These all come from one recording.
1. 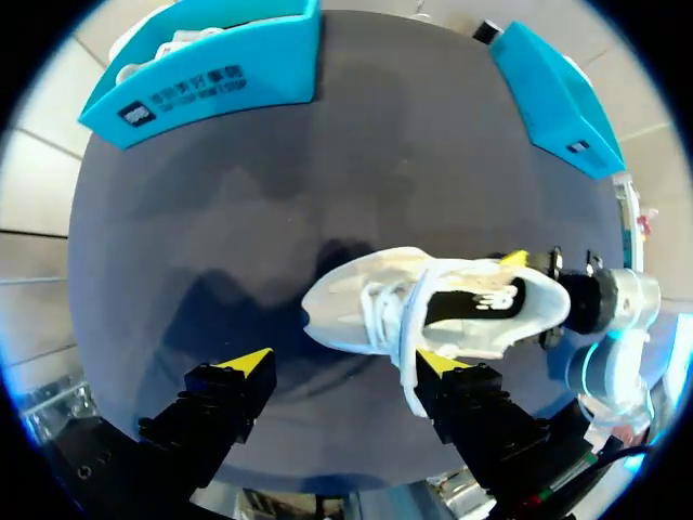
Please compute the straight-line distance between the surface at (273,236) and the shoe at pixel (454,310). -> 223 mm.
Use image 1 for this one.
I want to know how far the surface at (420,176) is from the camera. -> 266 mm.
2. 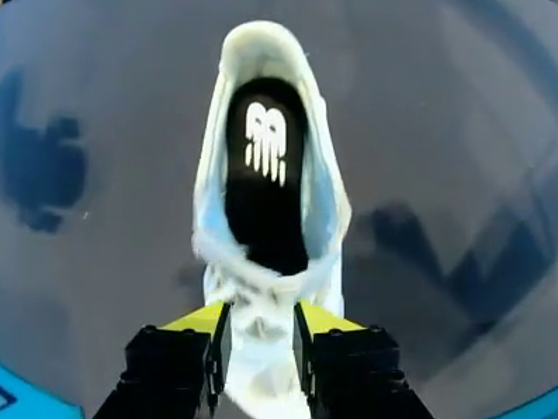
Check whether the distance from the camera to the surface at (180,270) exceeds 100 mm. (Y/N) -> Y.
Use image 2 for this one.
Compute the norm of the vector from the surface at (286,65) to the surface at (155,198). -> 171 mm.
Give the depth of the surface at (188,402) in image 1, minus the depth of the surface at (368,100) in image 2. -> -201 mm.
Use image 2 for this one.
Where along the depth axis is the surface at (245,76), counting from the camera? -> 174 mm.
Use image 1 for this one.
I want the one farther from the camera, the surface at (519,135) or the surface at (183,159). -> The surface at (519,135).
